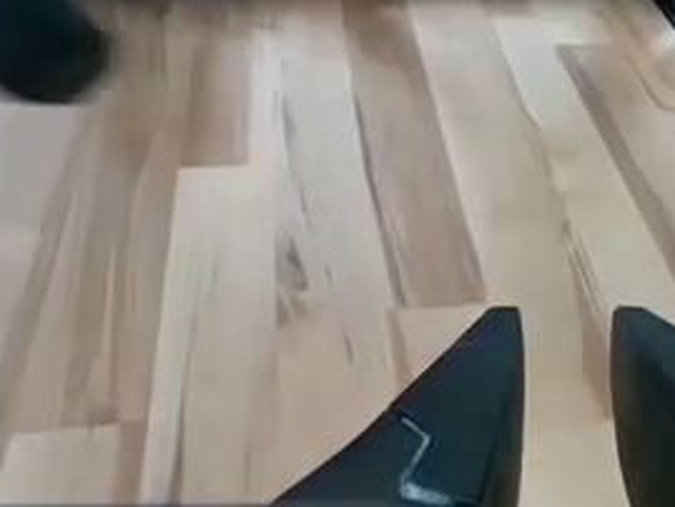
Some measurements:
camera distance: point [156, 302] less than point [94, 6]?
Yes.
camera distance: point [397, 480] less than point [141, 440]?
Yes.
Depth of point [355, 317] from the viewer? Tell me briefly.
Point [355, 317] appears at a camera distance of 34.5 cm.
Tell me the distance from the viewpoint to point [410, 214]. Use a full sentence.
The distance from the camera to point [410, 214] comes out to 39.0 cm.
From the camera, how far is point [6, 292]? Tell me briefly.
The photo places point [6, 292] at a depth of 35.9 cm.
